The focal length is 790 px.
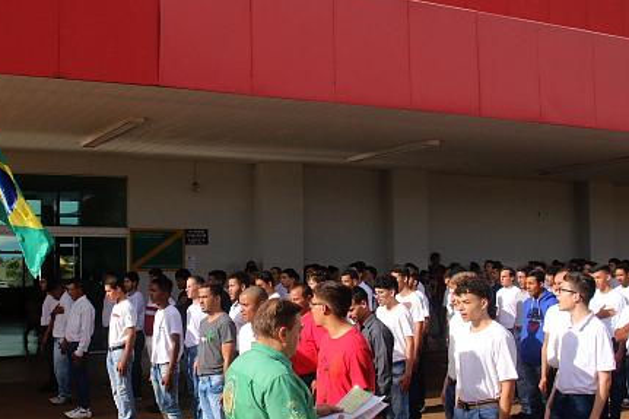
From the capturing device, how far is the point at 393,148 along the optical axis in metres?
14.6

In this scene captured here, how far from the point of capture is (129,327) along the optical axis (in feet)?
27.7

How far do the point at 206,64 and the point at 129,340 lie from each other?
3.23 metres

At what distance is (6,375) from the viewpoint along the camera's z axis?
12873 millimetres

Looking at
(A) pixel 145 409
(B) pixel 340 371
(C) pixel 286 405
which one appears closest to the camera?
(C) pixel 286 405

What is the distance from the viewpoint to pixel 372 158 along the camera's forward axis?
15.8m

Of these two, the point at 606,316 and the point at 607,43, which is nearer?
the point at 606,316

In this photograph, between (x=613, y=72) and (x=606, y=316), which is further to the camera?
(x=613, y=72)

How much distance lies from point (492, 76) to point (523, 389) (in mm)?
4350

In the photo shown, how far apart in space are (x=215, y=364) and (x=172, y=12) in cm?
413

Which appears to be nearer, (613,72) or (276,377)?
(276,377)

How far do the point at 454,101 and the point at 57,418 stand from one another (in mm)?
6637

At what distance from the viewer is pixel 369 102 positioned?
33.4 ft

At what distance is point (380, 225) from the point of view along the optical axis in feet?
58.4

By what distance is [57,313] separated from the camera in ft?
35.6

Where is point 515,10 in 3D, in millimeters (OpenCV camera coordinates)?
(3445, -3410, 14204)

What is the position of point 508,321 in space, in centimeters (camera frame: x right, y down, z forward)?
(253, 148, 1060)

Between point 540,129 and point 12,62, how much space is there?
26.8 ft

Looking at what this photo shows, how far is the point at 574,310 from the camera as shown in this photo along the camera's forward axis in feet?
18.5

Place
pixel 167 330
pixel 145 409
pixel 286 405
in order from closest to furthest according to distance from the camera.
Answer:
1. pixel 286 405
2. pixel 167 330
3. pixel 145 409

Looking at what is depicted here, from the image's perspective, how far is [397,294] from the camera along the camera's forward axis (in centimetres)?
864

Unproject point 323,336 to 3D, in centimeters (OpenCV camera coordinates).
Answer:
(6, 86, 537)

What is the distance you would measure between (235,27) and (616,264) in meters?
7.50
